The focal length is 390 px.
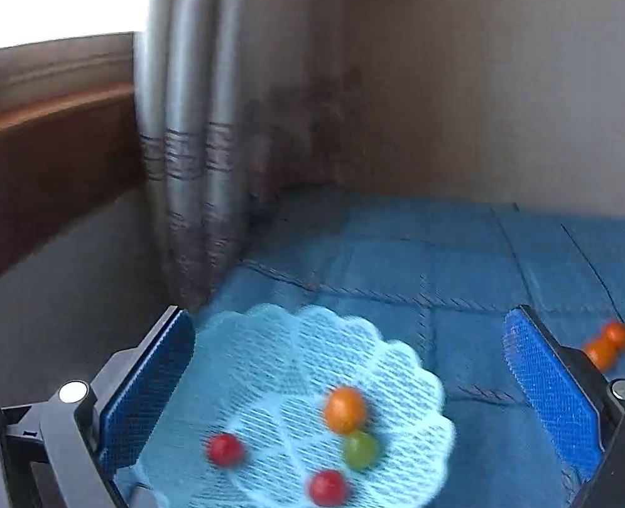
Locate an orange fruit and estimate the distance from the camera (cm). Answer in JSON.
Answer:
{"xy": [345, 410], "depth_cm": 26.3}

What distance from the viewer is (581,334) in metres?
0.352

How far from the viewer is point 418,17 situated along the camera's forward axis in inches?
39.46

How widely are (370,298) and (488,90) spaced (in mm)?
979

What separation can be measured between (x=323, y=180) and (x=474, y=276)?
529 millimetres

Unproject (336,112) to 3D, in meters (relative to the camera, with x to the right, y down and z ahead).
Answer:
(0.052, -0.324, 0.845)

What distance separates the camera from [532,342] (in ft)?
0.293

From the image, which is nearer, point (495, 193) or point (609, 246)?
point (609, 246)

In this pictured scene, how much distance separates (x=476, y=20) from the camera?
95.8 cm

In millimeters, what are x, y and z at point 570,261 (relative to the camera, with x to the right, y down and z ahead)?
(369, 22, 472)

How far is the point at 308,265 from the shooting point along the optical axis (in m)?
0.468

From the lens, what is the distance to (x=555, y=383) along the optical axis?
0.075m

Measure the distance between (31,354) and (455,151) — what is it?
1239 mm

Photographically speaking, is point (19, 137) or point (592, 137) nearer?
point (19, 137)

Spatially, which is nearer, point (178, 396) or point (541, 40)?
point (178, 396)

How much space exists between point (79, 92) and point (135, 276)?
0.238m

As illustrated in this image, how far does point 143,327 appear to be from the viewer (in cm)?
44.8

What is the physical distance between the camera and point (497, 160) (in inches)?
45.49

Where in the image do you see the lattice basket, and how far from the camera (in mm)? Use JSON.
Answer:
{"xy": [250, 356], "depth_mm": 319}
